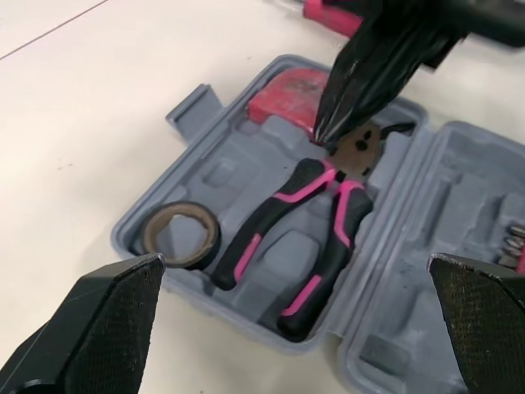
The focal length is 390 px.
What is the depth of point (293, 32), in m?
0.341
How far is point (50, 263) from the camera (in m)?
0.208
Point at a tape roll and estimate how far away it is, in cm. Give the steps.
Location: (159, 219)
Edge pixels: (141, 235), (220, 235)
Size in the image = 220 - 141 = 79 px
Physical size ≈ 4.2 cm
Distance = focal length × physical size / size in the image = 390 × 4.2 / 79 = 20.7 cm
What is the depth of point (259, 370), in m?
0.184
